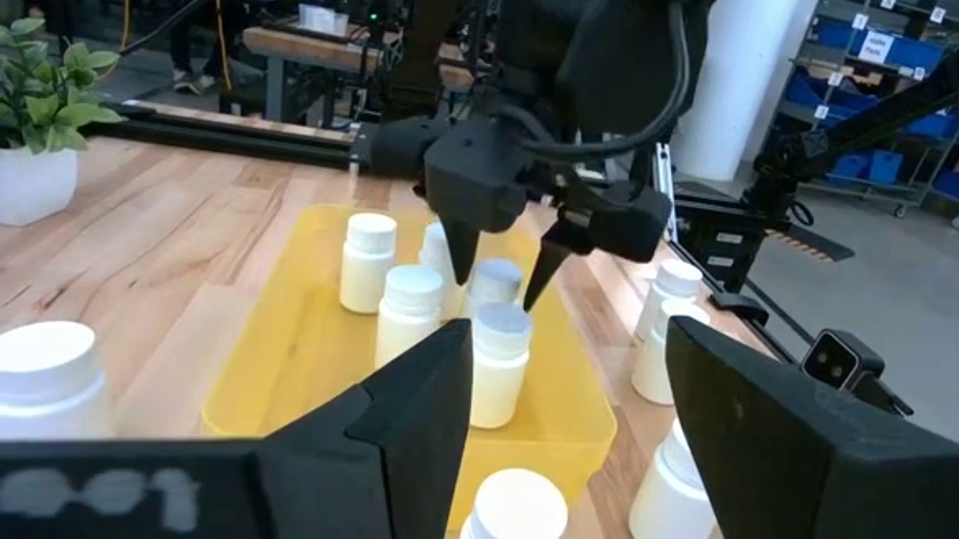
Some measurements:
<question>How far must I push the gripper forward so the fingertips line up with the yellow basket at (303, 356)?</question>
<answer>21.3 cm.</answer>
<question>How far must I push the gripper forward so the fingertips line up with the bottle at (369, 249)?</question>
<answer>27.1 cm.</answer>
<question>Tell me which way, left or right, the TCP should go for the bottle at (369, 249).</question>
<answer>Left.</answer>
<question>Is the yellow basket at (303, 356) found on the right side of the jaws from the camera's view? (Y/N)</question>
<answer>N.</answer>
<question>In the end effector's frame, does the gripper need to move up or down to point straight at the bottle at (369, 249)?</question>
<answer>Down.</answer>
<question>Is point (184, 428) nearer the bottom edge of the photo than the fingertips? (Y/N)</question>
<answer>Y.</answer>
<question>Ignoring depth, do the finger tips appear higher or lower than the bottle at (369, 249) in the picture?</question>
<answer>Lower.</answer>
